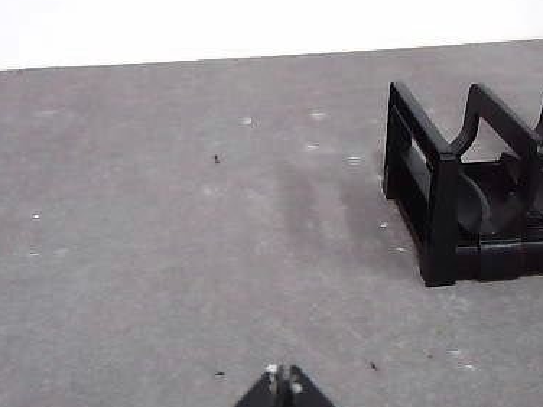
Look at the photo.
1. Which one's nearer, the spot at (524,377) or the spot at (39,137)?
The spot at (524,377).
2. Which one's nearer, the spot at (84,403) or the spot at (150,119)?
The spot at (84,403).
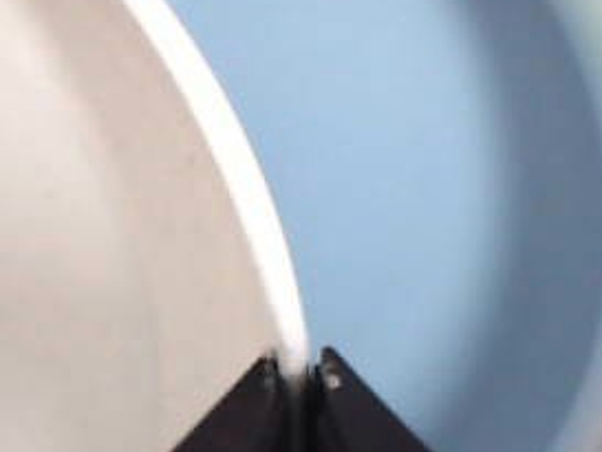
3. Which one's nearer, the spot at (367,303) or the spot at (34,23)?
The spot at (34,23).
4. Which one's nearer, the spot at (177,208) or the spot at (543,184)?
The spot at (177,208).
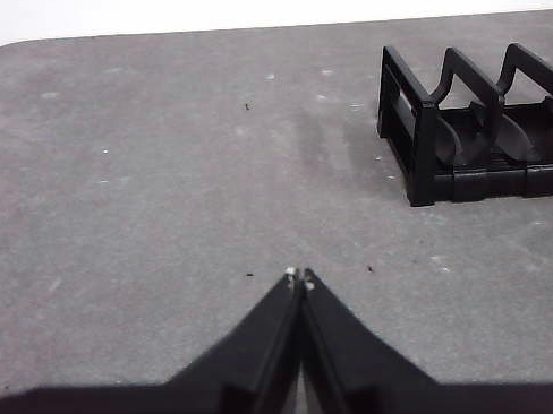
5. Which one's nearer, the spot at (292,351) or the spot at (95,295)?
The spot at (292,351).
6. Which one's nearer, the spot at (256,312) or the spot at (280,33)?
The spot at (256,312).
